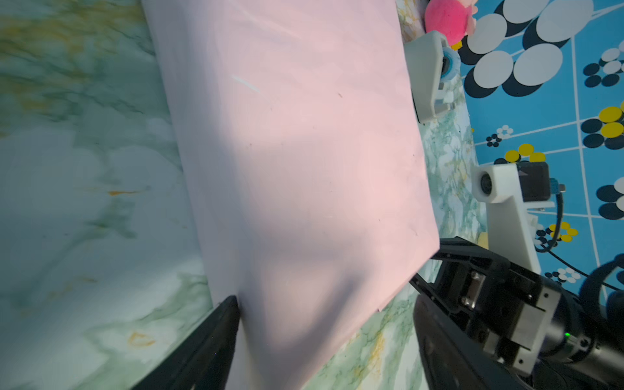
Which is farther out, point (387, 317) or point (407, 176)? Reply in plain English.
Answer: Of the two, point (387, 317) and point (407, 176), the farther is point (387, 317).
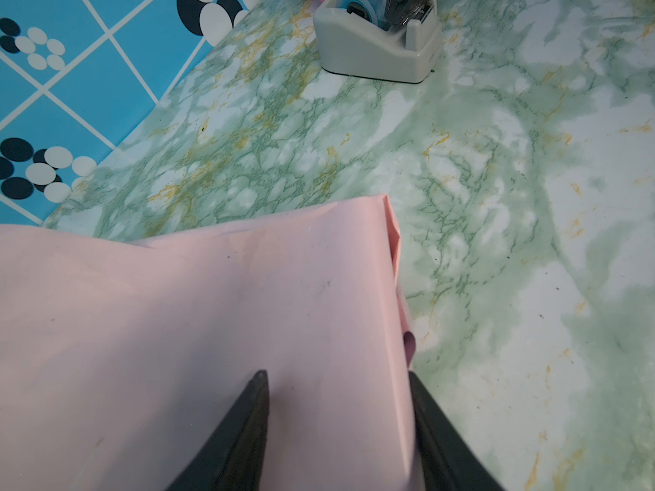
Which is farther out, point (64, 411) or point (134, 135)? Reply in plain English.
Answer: Of the two, point (64, 411) and point (134, 135), the farther is point (134, 135).
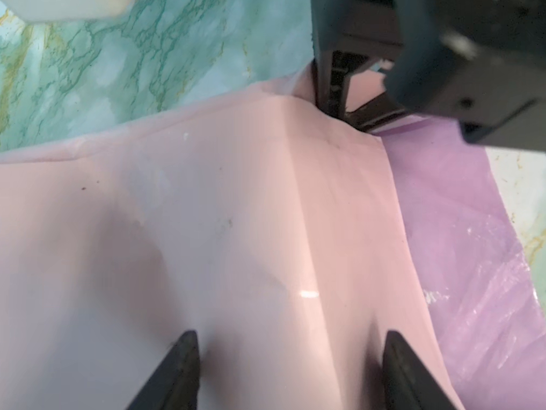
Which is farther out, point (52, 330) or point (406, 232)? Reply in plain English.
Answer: Of the two, point (52, 330) and point (406, 232), the farther is point (406, 232).
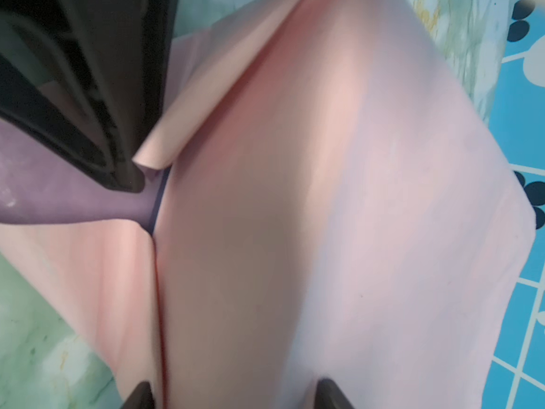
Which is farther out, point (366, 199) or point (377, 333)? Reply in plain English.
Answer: Of the two, point (366, 199) and point (377, 333), the farther is point (377, 333).
